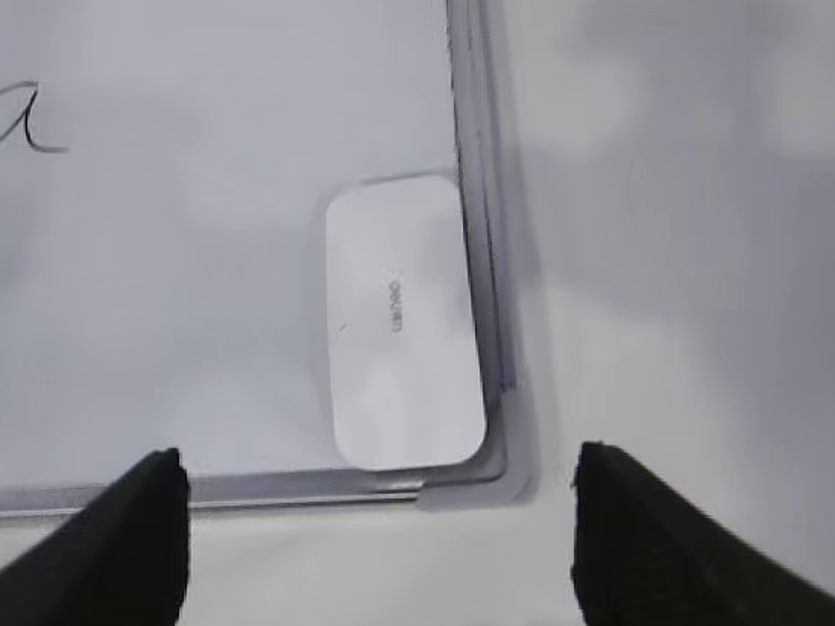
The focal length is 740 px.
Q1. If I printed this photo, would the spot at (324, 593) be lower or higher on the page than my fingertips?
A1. Lower.

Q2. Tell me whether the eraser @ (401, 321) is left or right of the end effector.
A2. Right.

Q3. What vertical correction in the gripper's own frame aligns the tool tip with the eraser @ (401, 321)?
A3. Down: 48 mm.

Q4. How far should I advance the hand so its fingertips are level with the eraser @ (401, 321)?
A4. 182 mm.

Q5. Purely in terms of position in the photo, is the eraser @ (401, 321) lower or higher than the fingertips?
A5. Higher.

